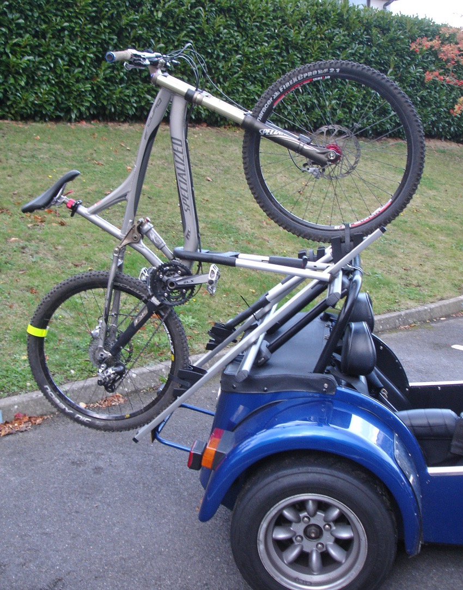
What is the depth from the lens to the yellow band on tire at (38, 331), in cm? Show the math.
Edge pixels: (26, 328), (47, 334)
Actual size parallel to the image plane ≈ 12.0 cm
Size in pixels = √((47 − 26)² + (334 − 328)²) = 22 px
Focal length ≈ 570 px
Distance = focal length × actual size ÷ size in pixels = 570 × 12.0 ÷ 22 = 310.9 cm
